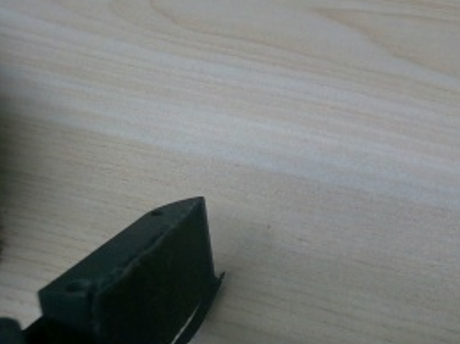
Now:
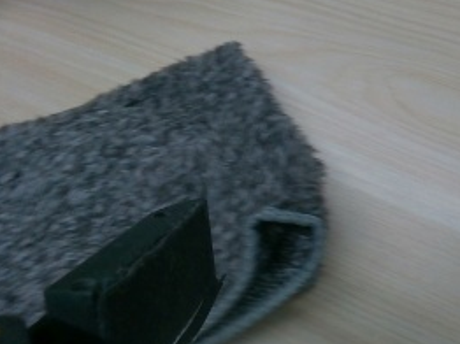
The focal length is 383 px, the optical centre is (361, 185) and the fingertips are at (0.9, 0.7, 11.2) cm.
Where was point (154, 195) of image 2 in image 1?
out of view
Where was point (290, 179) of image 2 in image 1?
out of view
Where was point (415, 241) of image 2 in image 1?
[163, 184]
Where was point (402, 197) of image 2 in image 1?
[150, 128]
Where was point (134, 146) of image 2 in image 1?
out of view
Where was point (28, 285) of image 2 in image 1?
out of view
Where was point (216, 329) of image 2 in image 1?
out of view
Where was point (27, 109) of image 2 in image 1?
out of view
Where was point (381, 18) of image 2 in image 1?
out of view
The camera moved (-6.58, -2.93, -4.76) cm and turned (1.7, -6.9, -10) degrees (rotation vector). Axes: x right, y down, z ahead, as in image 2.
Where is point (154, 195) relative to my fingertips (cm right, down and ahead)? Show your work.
In image 1: out of view, so can't triangulate
Depth by eye ≈ 17.3 cm
Right of the camera = (x - centre x) * depth / focal length = (154 - 361) * 17.3 / 383 = -9.4 cm
Down from the camera = (y - centre y) * depth / focal length = (195 - 185) * 17.3 / 383 = 0.5 cm
From the fingertips = (right, down, depth) - fingertips = (-9.4, 0.5, 17.3) - (0.9, 0.7, 11.2) = (-10.3, -0.2, 6.1) cm
Would closing now pinch that exact spot? no
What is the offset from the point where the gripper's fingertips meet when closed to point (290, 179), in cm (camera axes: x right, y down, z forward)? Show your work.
In image 1: out of view, so can't triangulate
Depth by eye ≈ 16.9 cm
Right of the camera = (x - centre x) * depth / focal length = (290 - 361) * 16.9 / 383 = -3.1 cm
Down from the camera = (y - centre y) * depth / focal length = (179 - 185) * 16.9 / 383 = -0.3 cm
From the fingertips = (right, down, depth) - fingertips = (-3.1, -0.3, 16.9) - (0.9, 0.7, 11.2) = (-4.0, -1.0, 5.7) cm
Would closing now pinch that exact spot? no
